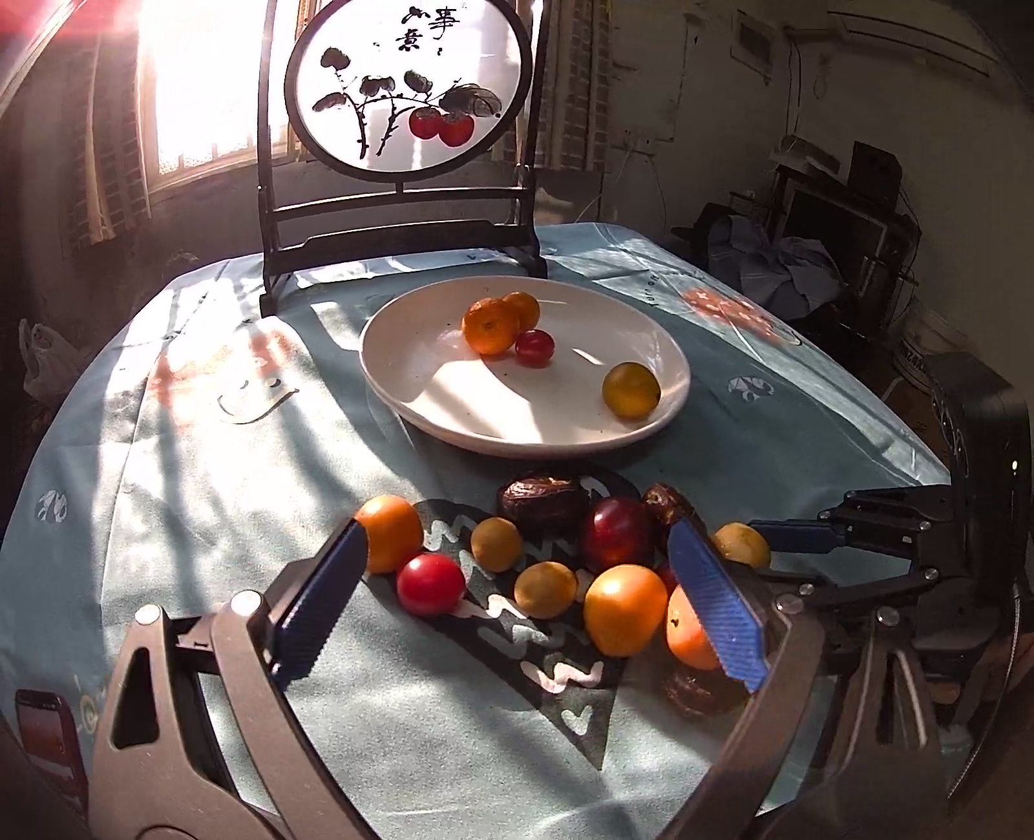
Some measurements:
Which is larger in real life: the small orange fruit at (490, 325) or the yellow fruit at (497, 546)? small orange fruit
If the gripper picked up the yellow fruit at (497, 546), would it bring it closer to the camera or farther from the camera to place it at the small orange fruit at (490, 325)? farther
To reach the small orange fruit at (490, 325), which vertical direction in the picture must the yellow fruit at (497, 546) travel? up
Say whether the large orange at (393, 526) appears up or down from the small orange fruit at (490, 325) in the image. down
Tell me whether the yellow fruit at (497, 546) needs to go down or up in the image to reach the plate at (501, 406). up
